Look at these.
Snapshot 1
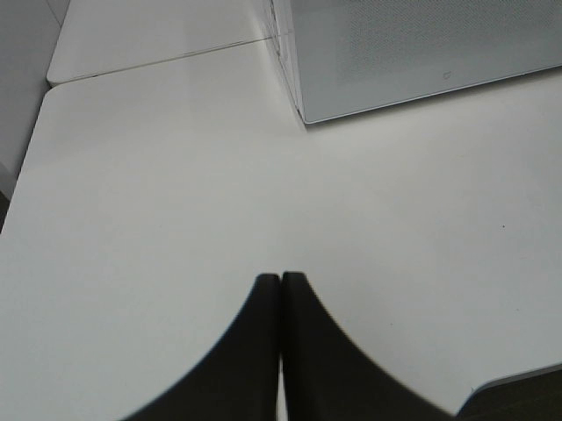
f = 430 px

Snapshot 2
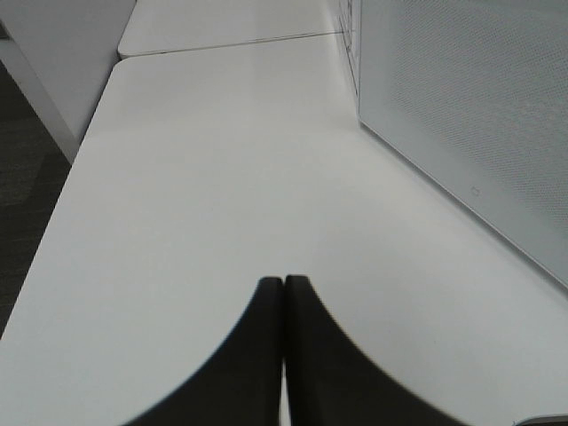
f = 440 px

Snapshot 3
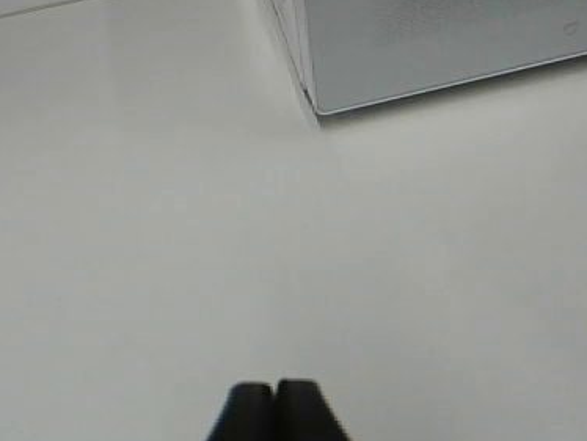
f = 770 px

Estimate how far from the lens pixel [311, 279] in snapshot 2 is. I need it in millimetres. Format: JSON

{"value_mm": 416}

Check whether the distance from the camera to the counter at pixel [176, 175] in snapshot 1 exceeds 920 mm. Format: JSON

{"value": false}

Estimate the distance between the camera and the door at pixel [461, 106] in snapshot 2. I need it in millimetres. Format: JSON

{"value_mm": 385}

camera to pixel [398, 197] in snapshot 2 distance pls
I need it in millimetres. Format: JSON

{"value_mm": 471}

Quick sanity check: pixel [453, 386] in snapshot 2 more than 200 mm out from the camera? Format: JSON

{"value": true}

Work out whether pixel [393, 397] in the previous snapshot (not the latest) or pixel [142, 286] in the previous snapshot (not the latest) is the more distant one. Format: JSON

{"value": "pixel [142, 286] in the previous snapshot (not the latest)"}

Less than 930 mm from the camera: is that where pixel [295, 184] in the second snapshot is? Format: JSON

{"value": true}

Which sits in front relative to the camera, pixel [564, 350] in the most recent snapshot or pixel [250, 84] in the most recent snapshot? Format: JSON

{"value": "pixel [564, 350] in the most recent snapshot"}

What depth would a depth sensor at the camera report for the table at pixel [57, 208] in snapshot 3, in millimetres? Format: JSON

{"value_mm": 528}

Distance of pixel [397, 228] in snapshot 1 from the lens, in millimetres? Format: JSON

{"value_mm": 436}

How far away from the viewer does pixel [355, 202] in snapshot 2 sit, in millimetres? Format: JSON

{"value_mm": 474}

